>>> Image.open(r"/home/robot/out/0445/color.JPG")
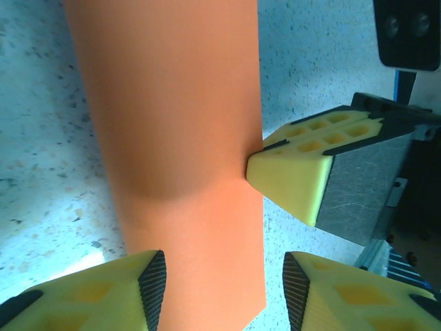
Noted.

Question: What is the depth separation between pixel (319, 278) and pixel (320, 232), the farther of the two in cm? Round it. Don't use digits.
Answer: twenty-six centimetres

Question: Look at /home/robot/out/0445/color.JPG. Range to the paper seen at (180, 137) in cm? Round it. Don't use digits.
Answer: eleven centimetres

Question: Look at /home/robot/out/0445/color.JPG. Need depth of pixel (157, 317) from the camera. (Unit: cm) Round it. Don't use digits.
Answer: nine centimetres

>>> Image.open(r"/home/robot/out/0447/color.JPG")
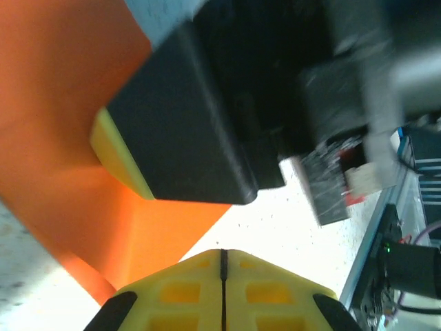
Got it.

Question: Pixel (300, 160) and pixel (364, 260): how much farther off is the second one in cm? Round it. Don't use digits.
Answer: twenty-eight centimetres

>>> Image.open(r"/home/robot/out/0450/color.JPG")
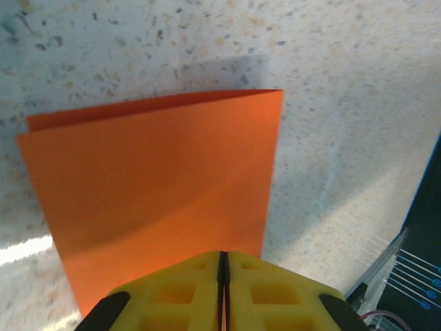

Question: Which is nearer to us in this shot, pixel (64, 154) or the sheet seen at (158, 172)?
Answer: pixel (64, 154)

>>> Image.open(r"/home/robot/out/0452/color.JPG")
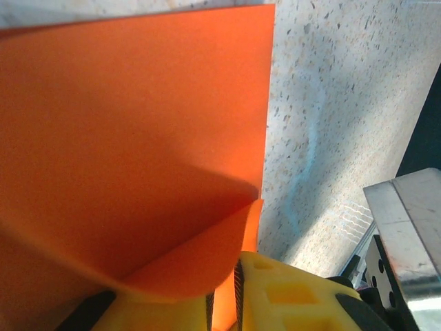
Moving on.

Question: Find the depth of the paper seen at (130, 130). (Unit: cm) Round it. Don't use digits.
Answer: six centimetres

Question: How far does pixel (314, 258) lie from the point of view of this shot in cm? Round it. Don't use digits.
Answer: twenty-three centimetres

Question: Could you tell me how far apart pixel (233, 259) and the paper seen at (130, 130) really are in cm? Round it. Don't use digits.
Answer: five centimetres

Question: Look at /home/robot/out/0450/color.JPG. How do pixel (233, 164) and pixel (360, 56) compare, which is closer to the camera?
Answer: pixel (233, 164)

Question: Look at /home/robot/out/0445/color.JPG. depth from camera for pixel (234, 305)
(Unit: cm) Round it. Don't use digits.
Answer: fifteen centimetres

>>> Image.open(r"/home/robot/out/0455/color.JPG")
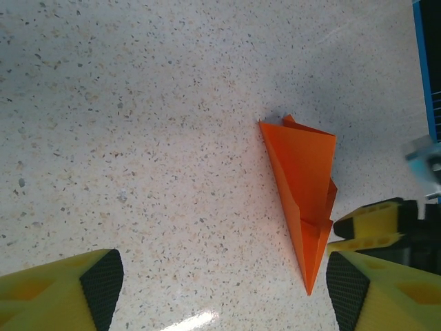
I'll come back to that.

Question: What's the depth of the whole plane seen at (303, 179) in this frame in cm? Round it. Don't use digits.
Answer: twenty-seven centimetres

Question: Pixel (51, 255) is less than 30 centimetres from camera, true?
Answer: yes

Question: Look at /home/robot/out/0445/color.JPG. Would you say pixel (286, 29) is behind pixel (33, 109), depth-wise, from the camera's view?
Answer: yes

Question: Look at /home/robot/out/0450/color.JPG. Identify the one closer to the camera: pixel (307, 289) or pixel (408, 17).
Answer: pixel (307, 289)

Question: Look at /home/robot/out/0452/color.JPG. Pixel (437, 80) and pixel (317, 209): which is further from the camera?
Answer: pixel (437, 80)

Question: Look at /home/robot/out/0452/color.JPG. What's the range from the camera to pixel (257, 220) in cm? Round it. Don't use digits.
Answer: eleven centimetres

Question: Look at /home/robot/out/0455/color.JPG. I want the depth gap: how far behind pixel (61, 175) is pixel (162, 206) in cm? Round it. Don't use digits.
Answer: four centimetres

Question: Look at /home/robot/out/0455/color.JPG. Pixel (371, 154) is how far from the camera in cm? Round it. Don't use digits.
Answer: forty-two centimetres

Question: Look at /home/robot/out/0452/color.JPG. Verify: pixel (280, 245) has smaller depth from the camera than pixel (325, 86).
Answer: no

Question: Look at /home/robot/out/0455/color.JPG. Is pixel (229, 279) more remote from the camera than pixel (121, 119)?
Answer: yes

